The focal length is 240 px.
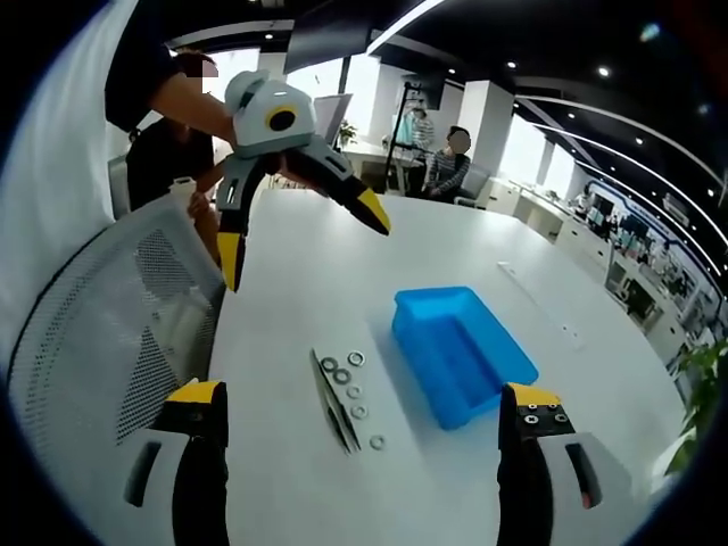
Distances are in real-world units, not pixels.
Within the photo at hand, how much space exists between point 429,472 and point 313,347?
181 mm

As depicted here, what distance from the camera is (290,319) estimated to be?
0.941ft

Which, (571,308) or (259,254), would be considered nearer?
(259,254)

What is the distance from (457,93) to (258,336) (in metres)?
5.14

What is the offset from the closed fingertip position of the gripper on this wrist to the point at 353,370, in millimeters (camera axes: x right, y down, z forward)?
(-17, 36, 118)

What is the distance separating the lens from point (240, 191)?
7.06 inches

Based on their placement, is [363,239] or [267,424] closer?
[267,424]

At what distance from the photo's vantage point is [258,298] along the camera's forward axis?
1.002 ft

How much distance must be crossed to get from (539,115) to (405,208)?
5345mm

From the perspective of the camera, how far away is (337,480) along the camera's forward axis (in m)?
0.14

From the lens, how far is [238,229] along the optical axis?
7.06 inches

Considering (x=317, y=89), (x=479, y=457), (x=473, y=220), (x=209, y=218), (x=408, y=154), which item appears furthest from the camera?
(x=317, y=89)

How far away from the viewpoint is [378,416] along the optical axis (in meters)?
0.20

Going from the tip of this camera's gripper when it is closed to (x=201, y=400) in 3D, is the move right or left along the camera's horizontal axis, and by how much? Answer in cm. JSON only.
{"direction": "left", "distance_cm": 7.5}

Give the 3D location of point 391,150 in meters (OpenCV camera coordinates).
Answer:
(0.219, -1.063, 1.789)

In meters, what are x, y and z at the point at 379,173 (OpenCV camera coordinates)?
(0.166, -1.260, 2.682)

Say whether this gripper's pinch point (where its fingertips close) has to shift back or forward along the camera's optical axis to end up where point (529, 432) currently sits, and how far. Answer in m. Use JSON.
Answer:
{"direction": "back", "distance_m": 0.068}

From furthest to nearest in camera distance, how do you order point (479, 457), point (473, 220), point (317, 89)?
point (317, 89), point (473, 220), point (479, 457)

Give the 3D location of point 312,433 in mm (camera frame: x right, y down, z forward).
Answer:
(-47, 137, 177)

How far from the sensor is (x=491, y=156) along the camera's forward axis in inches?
138.38

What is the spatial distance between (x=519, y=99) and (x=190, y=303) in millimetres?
5481

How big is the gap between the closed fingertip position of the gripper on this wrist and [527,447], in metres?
0.09

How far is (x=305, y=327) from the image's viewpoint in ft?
0.93

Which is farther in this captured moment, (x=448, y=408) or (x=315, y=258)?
(x=315, y=258)

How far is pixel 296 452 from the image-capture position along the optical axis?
0.16 meters

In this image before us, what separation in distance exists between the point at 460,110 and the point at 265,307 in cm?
502.7

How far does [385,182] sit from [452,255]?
1.82 metres
